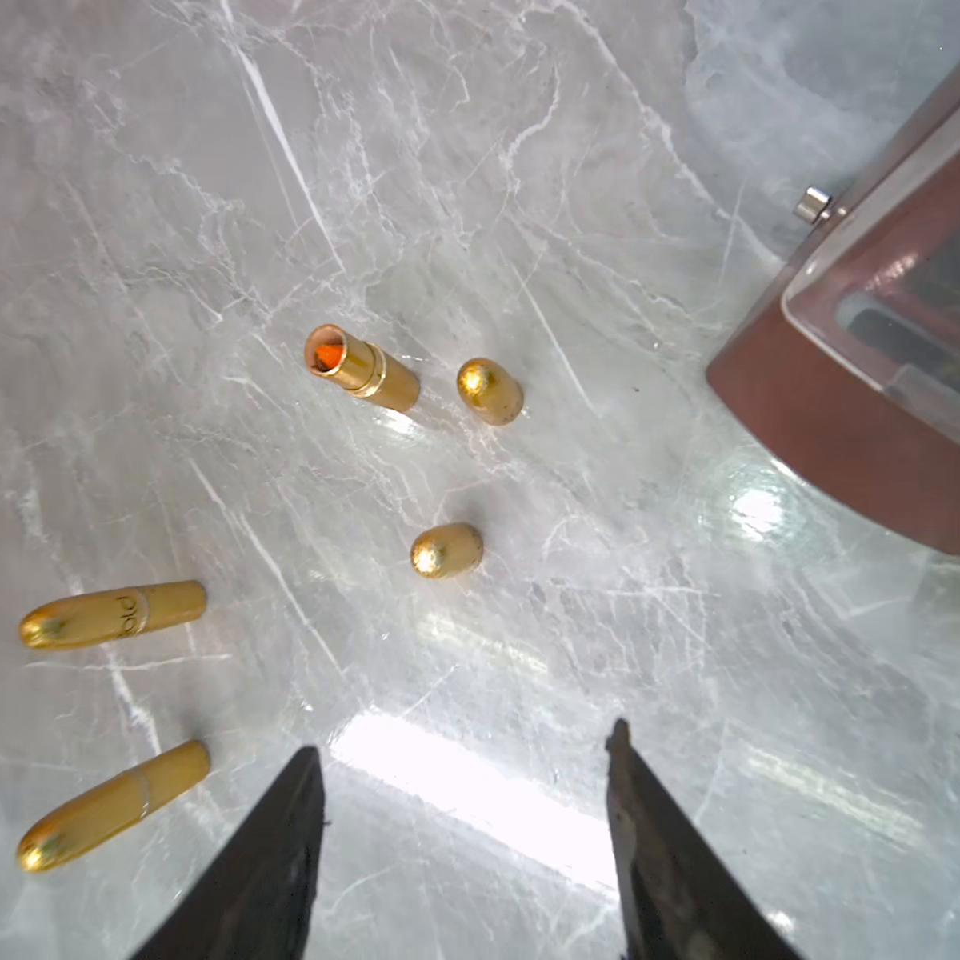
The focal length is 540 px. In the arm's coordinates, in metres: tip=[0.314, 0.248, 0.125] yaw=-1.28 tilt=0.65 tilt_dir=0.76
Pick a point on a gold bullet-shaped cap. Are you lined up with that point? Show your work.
Gold bullet-shaped cap: pixel (127, 798)
Going straight down, the gripper lands at: (565, 647)
Gap right in the picture: about -0.164 m
Gap up in the picture: about -0.057 m
Picture right, in the arm's axes = (cos(yaw), sin(yaw)) = (cos(-1.28), sin(-1.28)) = (0.287, -0.958)
Picture up, in the arm's axes = (-sin(yaw), cos(yaw)) = (0.958, 0.287)
Move = gap right * picture right + gap up * picture up = -0.164 * (0.287, -0.958) + (-0.057) * (0.958, 0.287) = (-0.102, 0.141) m
New position = tip + move = (0.314, 0.248) + (-0.102, 0.141) = (0.212, 0.389) m
Length of the move = sqrt((-0.102)^2 + 0.141^2) = 0.174 m
Lined up (within 0.02 m)? 0.174 >= 0.02, so no
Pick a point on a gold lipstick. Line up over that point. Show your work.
Gold lipstick: pixel (346, 362)
Going straight down, the gripper lands at: (565, 647)
Gap right in the picture: about -0.059 m
Gap up in the picture: about 0.091 m
Picture right, in the arm's axes = (cos(yaw), sin(yaw)) = (cos(-1.28), sin(-1.28)) = (0.287, -0.958)
Picture up, in the arm's axes = (-sin(yaw), cos(yaw)) = (0.958, 0.287)
Move = gap right * picture right + gap up * picture up = -0.059 * (0.287, -0.958) + 0.091 * (0.958, 0.287) = (0.070, 0.083) m
New position = tip + move = (0.314, 0.248) + (0.070, 0.083) = (0.384, 0.331) m
Length of the move = sqrt(0.070^2 + 0.083^2) = 0.109 m
Lined up to begin with (within 0.02 m)? 0.109 >= 0.02, so no
